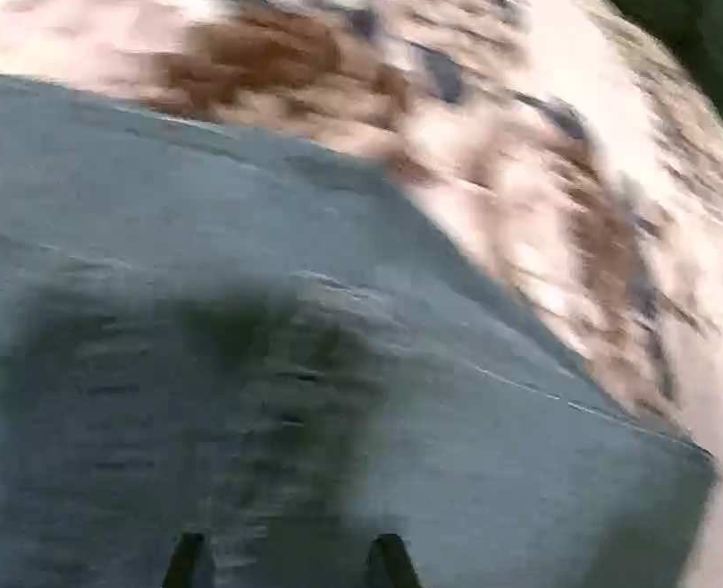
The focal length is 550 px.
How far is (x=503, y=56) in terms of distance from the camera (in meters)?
0.325

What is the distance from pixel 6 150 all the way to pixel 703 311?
44.9 cm

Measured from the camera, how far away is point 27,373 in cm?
13.4

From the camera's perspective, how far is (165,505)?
0.479 feet

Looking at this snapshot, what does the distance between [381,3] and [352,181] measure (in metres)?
0.149

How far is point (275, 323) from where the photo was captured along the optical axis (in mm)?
176

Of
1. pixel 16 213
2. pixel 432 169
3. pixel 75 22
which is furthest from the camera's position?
pixel 432 169

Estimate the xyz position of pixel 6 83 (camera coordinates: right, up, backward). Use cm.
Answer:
(-10.8, 7.4, -14.0)

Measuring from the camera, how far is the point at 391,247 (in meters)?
0.207

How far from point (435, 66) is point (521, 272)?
121mm

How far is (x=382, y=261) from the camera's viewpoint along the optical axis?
7.95 inches

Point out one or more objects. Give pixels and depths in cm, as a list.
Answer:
- blue denim pants (69,353): 14.2 cm

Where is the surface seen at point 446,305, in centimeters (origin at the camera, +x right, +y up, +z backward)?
(3.3, -0.4, -21.4)

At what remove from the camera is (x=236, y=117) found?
210mm

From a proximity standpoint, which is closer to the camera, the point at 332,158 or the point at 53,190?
the point at 53,190

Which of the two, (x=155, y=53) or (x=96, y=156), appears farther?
(x=155, y=53)

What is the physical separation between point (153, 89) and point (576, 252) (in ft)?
0.767

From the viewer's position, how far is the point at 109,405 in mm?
145
